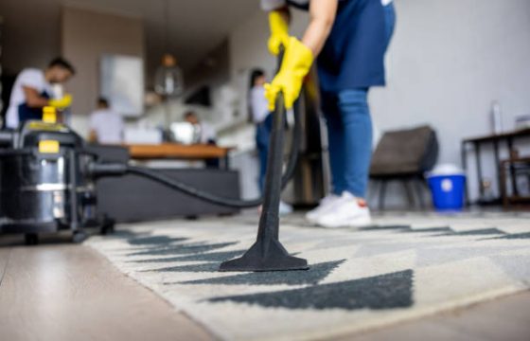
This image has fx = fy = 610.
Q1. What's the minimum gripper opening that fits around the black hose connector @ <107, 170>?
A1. approximately 5 centimeters

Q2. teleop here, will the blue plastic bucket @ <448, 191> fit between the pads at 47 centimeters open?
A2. yes

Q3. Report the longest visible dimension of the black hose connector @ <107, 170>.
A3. approximately 17 centimeters

